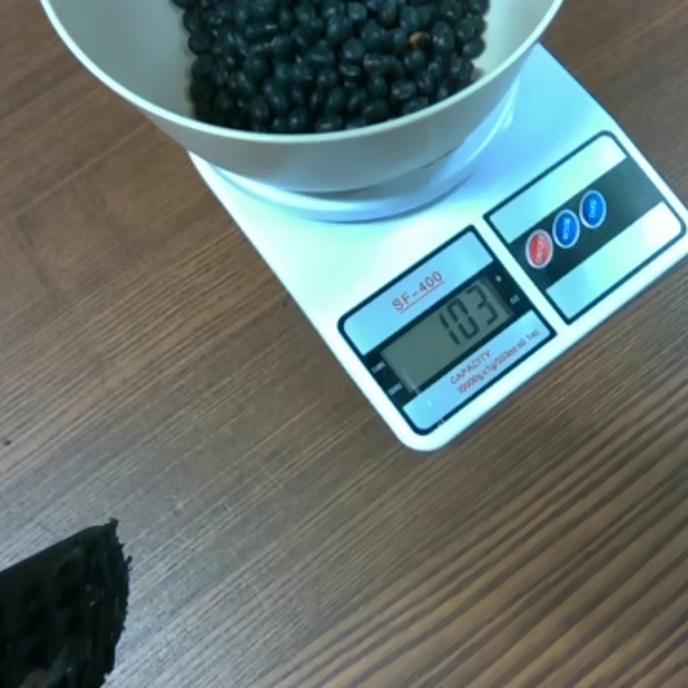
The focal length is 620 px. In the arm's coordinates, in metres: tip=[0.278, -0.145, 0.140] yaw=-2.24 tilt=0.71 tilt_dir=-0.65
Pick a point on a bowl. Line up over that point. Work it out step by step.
Bowl: pixel (125, 35)
Spot straight below the gripper: (432, 531)
Offset right in the image ≈ -0.109 m
Offset up in the image ≈ 0.166 m
Image right, in the arm's axes = (cos(yaw), sin(yaw)) = (cos(-2.24), sin(-2.24)) = (-0.620, -0.784)
Image up, in the arm's axes = (-sin(yaw), cos(yaw)) = (0.784, -0.620)
Move = offset right · image right + offset up · image up = -0.109 · (-0.620, -0.784) + 0.166 · (0.784, -0.620) = (0.198, -0.017) m
Goal = tip + move = (0.278, -0.145) + (0.198, -0.017) = (0.476, -0.162) m
Distance to move = √(0.198² + (-0.017)²) = 0.199 m
Lined up before the move (within 0.02 m)? 0.199 ≥ 0.02, so no
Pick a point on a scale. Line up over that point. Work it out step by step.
Scale: pixel (455, 268)
Spot straight below the gripper: (432, 531)
Offset right in the image ≈ 0.007 m
Offset up in the image ≈ 0.100 m
Image right, in the arm's axes = (cos(yaw), sin(yaw)) = (cos(-2.24), sin(-2.24)) = (-0.620, -0.784)
Image up, in the arm's axes = (-sin(yaw), cos(yaw)) = (0.784, -0.620)
Move = offset right · image right + offset up · image up = 0.007 · (-0.620, -0.784) + 0.100 · (0.784, -0.620) = (0.074, -0.067) m
Goal = tip + move = (0.278, -0.145) + (0.074, -0.067) = (0.352, -0.212) m
Distance to move = √(0.074² + (-0.067)²) = 0.100 m
Lined up before the move (within 0.02 m)? 0.100 ≥ 0.02, so no
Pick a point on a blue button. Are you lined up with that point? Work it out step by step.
Blue button: pixel (595, 201)
Spot straight below the gripper: (432, 531)
Offset right in the image ≈ 0.066 m
Offset up in the image ≈ 0.131 m
Image right, in the arm's axes = (cos(yaw), sin(yaw)) = (cos(-2.24), sin(-2.24)) = (-0.620, -0.784)
Image up, in the arm's axes = (-sin(yaw), cos(yaw)) = (0.784, -0.620)
Move = offset right · image right + offset up · image up = 0.066 · (-0.620, -0.784) + 0.131 · (0.784, -0.620) = (0.062, -0.133) m
Goal = tip + move = (0.278, -0.145) + (0.062, -0.133) = (0.340, -0.278) m
Distance to move = √(0.062² + (-0.133)²) = 0.147 m
Lined up (within 0.02 m)? 0.147 ≥ 0.02, so no
